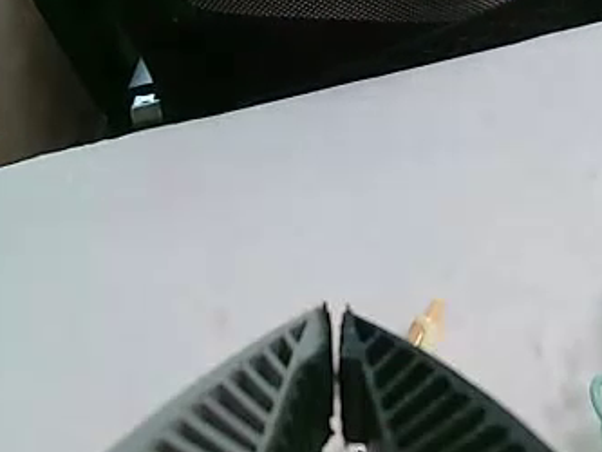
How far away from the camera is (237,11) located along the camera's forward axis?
0.635 m

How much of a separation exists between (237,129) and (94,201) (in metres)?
0.085

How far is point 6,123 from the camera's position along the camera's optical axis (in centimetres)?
116.8

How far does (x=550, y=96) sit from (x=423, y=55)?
0.926ft

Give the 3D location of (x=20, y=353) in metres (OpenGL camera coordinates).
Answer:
(-0.116, -0.053, -0.360)

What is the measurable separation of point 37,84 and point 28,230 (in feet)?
2.984

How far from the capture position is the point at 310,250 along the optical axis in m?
0.359

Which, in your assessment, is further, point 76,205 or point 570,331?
point 76,205

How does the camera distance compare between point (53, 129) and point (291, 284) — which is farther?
point (53, 129)

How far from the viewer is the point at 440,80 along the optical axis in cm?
44.1

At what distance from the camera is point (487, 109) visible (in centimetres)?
40.6

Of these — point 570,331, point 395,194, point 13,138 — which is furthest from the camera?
point 13,138

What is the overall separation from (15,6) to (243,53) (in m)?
0.741

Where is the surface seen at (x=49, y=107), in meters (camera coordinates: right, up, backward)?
(-0.385, 0.184, -1.296)

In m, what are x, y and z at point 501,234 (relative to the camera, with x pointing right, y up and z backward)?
(0.083, -0.004, -0.333)

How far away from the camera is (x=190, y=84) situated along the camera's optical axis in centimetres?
70.0

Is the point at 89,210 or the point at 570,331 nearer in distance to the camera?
the point at 570,331

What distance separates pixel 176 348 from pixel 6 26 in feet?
3.392

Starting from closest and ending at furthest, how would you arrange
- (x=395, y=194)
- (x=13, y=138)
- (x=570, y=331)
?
(x=570, y=331), (x=395, y=194), (x=13, y=138)

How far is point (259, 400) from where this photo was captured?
10.9cm

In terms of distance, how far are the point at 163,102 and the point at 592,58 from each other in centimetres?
41.0

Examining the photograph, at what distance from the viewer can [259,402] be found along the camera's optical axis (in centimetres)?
10.9

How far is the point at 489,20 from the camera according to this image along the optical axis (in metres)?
0.659
